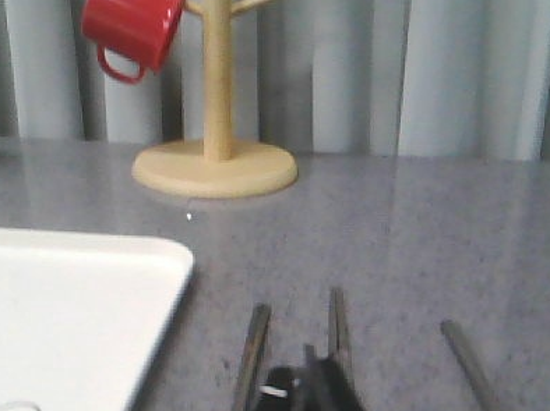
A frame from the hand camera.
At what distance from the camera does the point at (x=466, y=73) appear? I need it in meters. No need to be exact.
Its depth is about 0.68 meters.
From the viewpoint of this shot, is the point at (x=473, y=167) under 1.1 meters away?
Yep.
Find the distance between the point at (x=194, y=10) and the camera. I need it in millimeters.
About 593 millimeters.
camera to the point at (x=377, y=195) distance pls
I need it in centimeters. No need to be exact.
Its depth is about 59 centimeters.
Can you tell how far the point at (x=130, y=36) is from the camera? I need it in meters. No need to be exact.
It's 0.58 meters away.
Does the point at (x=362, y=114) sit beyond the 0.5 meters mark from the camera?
Yep.
